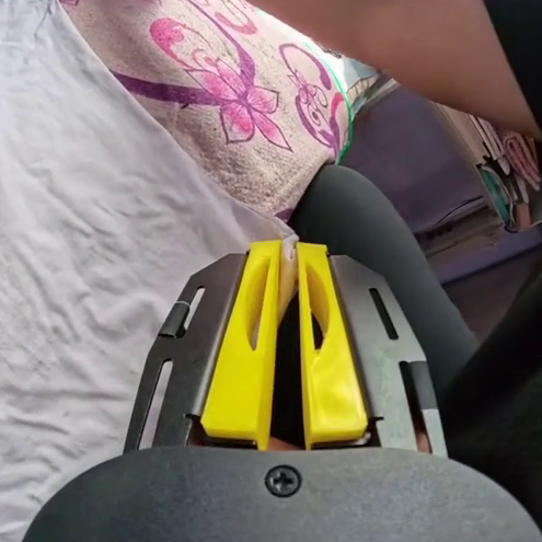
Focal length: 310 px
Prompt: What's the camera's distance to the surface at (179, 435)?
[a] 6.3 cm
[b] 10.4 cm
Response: [a]

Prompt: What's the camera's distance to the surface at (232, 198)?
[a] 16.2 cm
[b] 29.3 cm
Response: [b]

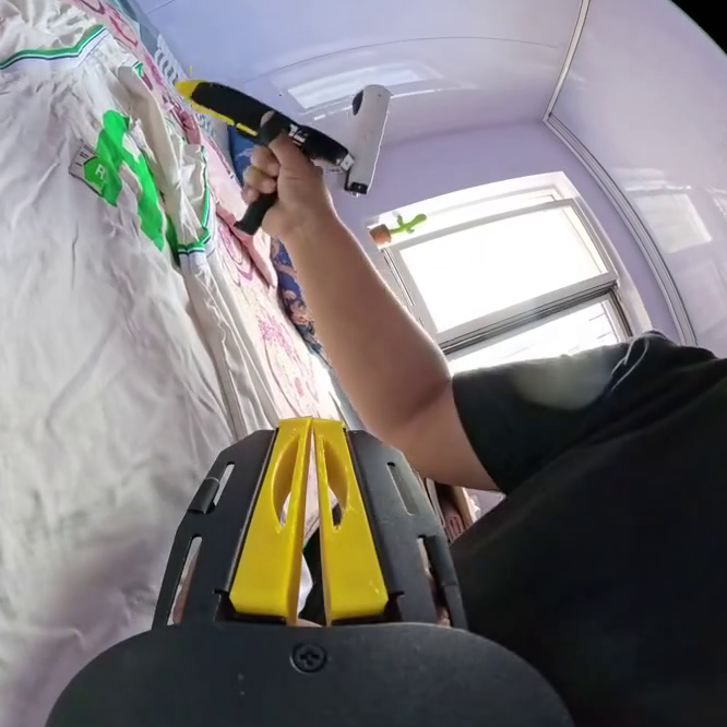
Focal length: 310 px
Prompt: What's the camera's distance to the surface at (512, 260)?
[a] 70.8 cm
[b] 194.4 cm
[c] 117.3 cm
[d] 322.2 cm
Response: [b]

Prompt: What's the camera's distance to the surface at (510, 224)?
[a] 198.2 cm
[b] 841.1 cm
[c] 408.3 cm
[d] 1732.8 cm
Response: [a]

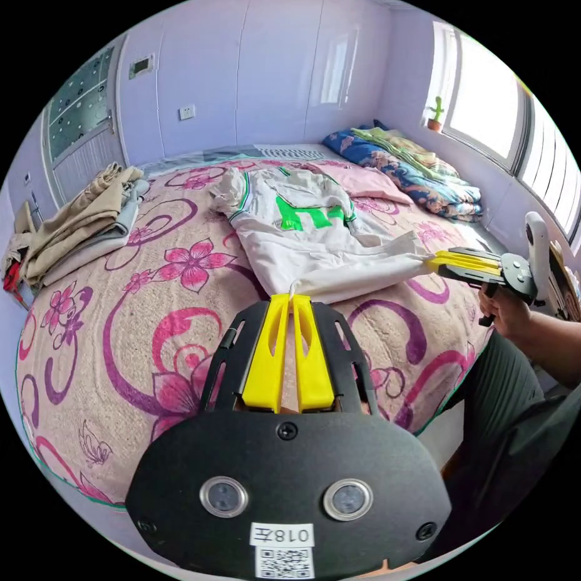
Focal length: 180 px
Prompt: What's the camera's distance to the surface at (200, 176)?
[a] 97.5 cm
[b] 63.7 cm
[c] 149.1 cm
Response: [b]

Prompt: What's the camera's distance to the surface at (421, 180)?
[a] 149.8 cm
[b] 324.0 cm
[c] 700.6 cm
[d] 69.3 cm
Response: [d]

